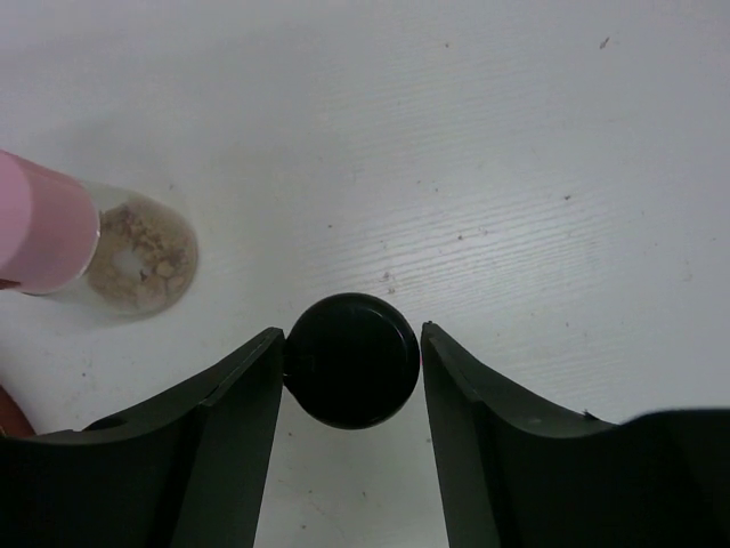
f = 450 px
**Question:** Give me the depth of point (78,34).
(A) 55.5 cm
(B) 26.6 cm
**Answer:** B

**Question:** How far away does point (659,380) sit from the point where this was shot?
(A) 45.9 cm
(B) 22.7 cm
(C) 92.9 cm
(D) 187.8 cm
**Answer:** B

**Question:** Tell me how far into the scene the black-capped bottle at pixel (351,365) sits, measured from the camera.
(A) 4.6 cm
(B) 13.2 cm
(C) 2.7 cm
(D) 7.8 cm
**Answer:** B

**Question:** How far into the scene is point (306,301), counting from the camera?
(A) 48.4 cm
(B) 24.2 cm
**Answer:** B

